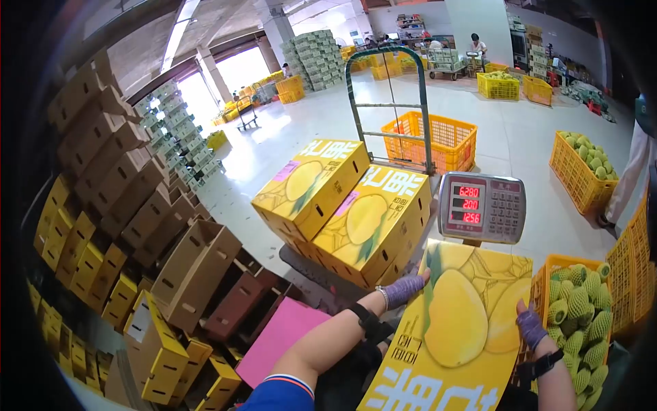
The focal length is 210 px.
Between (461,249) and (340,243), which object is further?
(340,243)

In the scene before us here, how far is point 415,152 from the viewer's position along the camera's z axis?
1269 millimetres

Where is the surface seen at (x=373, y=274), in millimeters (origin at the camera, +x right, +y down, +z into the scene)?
(96, 184, 625)

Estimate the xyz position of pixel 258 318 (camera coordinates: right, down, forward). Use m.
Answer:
(-0.341, 0.425, 0.734)

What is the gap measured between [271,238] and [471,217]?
1288 millimetres

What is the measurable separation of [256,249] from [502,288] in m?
1.37

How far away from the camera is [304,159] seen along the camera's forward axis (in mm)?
849

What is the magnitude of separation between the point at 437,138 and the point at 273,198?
1.31 meters

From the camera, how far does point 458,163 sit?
108.7cm

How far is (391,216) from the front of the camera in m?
0.66

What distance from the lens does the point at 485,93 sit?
1.91m

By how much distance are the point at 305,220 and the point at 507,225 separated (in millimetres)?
585

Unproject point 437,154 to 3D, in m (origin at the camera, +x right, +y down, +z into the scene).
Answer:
(0.581, -0.365, 1.165)

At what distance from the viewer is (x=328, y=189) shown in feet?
2.35

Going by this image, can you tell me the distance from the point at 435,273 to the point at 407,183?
0.40 meters

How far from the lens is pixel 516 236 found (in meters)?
0.40

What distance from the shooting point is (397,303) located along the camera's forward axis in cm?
38.9

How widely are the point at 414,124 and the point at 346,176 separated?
3.598 ft

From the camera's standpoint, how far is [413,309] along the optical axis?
0.39 m
